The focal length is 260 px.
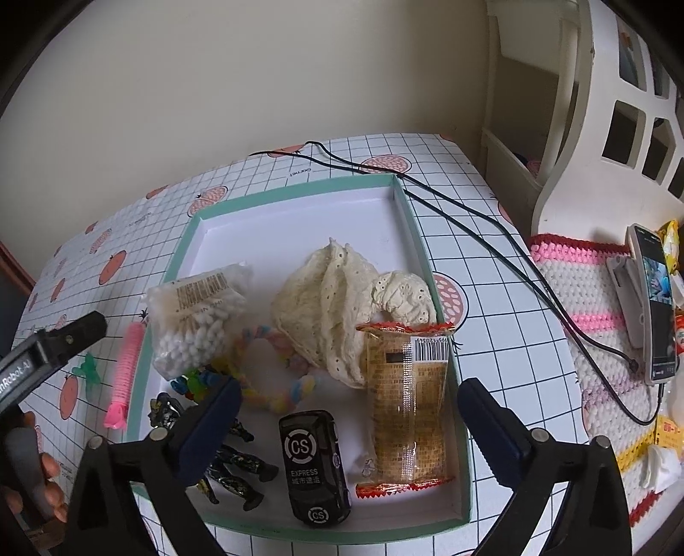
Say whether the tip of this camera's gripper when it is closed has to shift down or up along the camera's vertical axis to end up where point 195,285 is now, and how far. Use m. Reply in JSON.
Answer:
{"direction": "up", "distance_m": 0.047}

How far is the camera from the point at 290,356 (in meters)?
0.168

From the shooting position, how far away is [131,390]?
159mm

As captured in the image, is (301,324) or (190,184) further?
(190,184)

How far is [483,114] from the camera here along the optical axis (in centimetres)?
34.2

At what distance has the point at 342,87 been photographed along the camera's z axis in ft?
1.074

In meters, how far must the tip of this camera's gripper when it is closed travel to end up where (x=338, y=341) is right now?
0.019

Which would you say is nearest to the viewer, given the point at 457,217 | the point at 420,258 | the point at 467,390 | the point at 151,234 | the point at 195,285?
the point at 467,390

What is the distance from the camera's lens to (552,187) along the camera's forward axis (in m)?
0.168

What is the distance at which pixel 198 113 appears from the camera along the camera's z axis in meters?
0.332

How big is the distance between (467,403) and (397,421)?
0.044 meters

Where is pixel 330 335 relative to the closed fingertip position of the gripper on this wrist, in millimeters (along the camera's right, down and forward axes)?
(-10, -18, 14)

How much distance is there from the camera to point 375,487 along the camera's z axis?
11.8 centimetres

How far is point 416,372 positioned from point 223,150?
19.96 inches

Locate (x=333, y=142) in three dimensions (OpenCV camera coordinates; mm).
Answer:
(-21, -257, 367)

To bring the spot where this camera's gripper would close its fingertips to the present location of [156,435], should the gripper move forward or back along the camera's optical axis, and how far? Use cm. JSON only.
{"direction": "back", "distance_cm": 7.1}

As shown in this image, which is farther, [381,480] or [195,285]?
[195,285]

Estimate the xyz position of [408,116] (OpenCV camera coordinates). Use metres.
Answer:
(0.107, -0.325, 0.368)

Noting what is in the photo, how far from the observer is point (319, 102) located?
1.145 feet

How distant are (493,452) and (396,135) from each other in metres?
0.436

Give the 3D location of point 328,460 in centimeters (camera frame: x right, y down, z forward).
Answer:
(-1.0, 8.4, 12.0)

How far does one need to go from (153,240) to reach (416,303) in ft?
1.214

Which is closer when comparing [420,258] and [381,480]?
[381,480]

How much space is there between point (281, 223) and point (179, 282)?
0.448ft

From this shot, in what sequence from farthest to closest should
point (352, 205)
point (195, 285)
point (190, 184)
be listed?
1. point (190, 184)
2. point (352, 205)
3. point (195, 285)

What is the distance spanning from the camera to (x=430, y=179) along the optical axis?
284 mm

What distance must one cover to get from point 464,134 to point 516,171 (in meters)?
0.158
